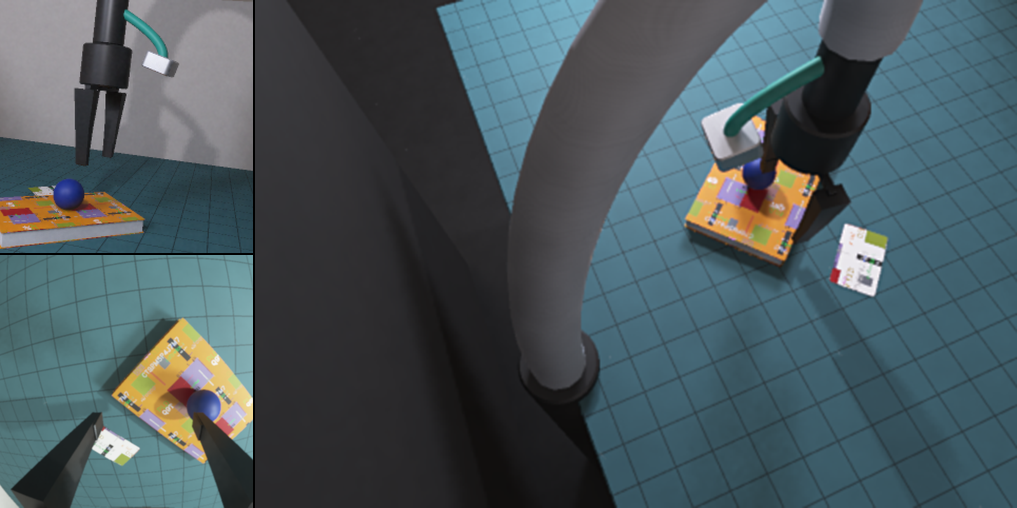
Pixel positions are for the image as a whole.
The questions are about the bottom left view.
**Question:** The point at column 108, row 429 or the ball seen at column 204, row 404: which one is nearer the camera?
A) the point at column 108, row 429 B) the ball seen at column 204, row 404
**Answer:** B

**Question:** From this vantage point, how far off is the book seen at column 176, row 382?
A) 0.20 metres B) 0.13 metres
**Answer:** A

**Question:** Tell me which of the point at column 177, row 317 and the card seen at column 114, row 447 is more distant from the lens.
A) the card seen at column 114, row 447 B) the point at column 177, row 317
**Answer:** A

